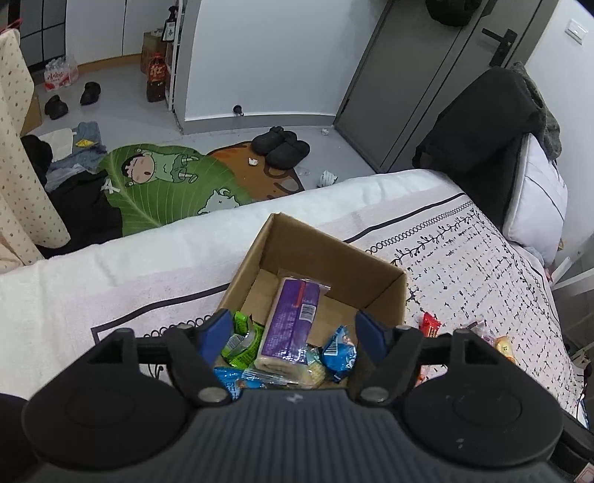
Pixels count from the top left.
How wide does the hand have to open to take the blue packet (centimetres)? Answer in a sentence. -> To grasp the blue packet, the gripper must open about 3.7 cm.
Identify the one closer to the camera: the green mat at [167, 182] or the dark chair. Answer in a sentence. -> Weighing the green mat against the dark chair for camera distance, the nearer is the dark chair.
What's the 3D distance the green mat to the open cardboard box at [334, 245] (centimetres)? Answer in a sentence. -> The real-world distance between the green mat and the open cardboard box is approximately 88.3 cm.
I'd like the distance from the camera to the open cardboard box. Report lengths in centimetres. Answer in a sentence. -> The open cardboard box is at a depth of 27.6 cm.
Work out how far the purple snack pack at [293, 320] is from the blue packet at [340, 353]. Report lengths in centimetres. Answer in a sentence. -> In the real scene, the purple snack pack and the blue packet are separated by 5.9 cm, point to point.
